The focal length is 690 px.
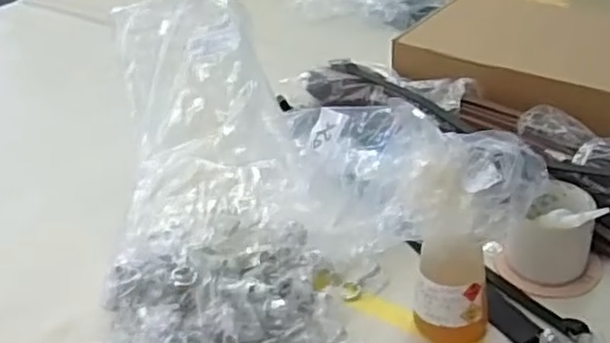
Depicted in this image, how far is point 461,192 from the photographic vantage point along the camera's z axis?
516mm

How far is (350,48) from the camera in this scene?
119.1 centimetres

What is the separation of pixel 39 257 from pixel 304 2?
2.256ft

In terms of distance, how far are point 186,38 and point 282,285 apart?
287mm

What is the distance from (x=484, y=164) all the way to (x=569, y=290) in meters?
0.205

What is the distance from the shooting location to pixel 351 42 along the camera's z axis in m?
1.193

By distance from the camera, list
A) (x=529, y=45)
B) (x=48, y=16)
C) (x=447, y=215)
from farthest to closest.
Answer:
(x=48, y=16)
(x=529, y=45)
(x=447, y=215)

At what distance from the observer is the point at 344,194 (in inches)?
28.53

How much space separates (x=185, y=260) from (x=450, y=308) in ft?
0.781

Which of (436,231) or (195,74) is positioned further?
(195,74)

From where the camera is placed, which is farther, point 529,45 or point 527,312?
point 529,45

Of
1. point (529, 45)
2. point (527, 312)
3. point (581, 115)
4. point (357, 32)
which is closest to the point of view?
point (527, 312)

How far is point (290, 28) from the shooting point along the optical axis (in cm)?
124.9

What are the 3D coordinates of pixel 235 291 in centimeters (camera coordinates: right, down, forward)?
(-6.0, 10.5, 62.4)

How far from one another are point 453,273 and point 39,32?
3.360 feet

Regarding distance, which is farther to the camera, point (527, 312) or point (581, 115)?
point (581, 115)

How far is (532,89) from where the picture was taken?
0.842m

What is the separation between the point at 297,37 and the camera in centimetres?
123.8

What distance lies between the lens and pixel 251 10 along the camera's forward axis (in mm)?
1293

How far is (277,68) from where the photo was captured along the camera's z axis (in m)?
1.221

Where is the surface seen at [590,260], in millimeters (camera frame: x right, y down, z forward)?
(286, 90, 663)

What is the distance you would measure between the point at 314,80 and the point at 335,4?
355 millimetres

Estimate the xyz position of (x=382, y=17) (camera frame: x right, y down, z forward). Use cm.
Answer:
(13.4, -26.7, 117.4)
